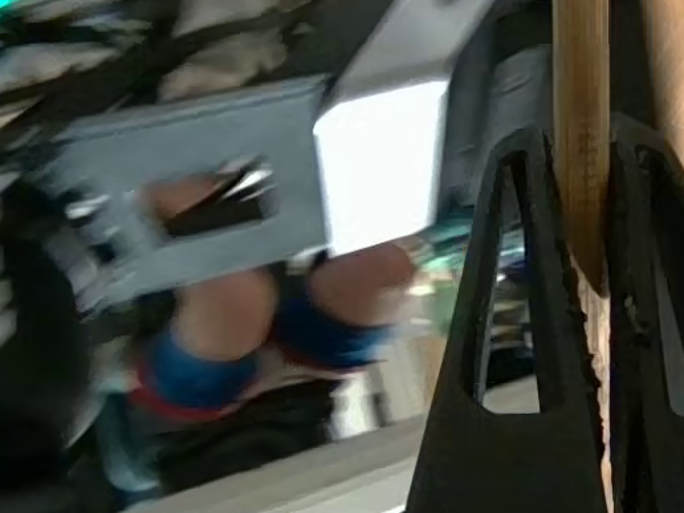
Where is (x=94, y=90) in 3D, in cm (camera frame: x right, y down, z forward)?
(-9.1, -6.3, 34.0)

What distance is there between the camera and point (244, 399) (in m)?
1.436

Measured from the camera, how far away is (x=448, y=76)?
0.338m

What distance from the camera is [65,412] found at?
14.01 inches

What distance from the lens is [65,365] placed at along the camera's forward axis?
359 mm

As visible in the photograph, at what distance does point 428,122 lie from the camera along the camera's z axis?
0.356 meters

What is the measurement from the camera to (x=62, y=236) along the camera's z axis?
37.7cm

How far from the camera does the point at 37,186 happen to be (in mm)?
353

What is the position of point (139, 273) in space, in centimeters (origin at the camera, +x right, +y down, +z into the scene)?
(-9.1, 0.7, 42.3)

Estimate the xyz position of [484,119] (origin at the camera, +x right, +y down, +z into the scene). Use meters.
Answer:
(0.061, -0.059, 0.363)

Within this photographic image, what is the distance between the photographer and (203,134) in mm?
343

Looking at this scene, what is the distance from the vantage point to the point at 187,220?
39.5 cm
